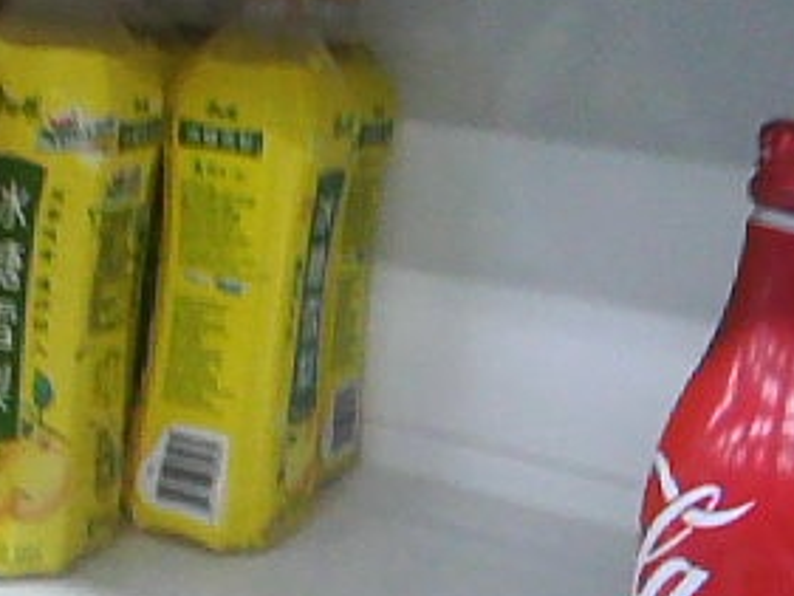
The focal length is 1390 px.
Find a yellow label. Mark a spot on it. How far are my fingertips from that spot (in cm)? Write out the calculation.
Where the fingertips would meet: pixel (389, 508), depth ~ 12.0 cm
Yellow label: pixel (77, 125), depth ~ 43.6 cm
Ahead = object depth - fingertip depth = 43.6 - 12.0 = 31.6 cm
Right of the fingertips ~ -9.8 cm
Down from the fingertips ~ -4.1 cm
Straight-line distance = sqrt(ahead**2 + right**2 + down**2) = sqrt(31.6**2 + (-9.8)**2 + (-4.1)**2) = 33.3 cm
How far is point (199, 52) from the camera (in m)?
0.498
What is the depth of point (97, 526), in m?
0.481
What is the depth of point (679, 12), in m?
0.544
